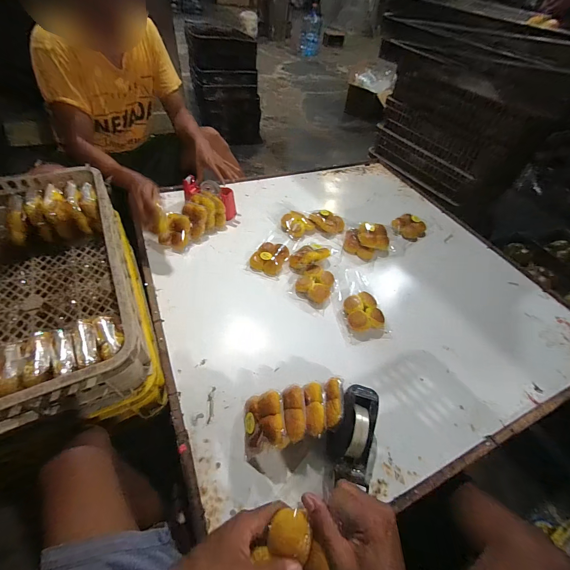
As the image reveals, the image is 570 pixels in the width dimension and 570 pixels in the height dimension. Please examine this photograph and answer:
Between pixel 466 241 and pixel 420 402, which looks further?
pixel 466 241

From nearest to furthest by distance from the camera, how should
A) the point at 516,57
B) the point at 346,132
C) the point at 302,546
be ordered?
the point at 302,546 < the point at 516,57 < the point at 346,132

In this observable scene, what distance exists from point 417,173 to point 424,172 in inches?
1.56

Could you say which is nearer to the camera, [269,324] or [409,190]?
[269,324]

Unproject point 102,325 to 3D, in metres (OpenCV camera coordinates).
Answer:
(-0.314, 0.069, 0.491)

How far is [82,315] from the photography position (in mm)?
635

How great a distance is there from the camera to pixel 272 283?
2.949 ft

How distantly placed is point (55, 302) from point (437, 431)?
922 millimetres

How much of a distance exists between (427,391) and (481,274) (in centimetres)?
50.9

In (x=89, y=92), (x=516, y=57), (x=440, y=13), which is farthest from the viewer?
(x=440, y=13)

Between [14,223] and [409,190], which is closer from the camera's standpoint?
[14,223]

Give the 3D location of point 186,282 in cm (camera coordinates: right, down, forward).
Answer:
(-30.4, -0.7, 87.5)

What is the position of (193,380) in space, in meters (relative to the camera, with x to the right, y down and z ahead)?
(-0.218, 0.228, 0.680)

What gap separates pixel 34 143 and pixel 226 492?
2.000 metres

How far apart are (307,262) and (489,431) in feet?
2.008

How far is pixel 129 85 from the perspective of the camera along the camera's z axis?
0.969 meters

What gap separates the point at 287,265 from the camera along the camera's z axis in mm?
921

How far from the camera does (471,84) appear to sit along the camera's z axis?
1.119 metres

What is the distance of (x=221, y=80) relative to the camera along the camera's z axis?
1757mm

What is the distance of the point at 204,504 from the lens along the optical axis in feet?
1.768

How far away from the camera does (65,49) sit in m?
0.790

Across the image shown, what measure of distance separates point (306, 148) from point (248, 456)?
2151 millimetres

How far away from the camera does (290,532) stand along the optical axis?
322mm
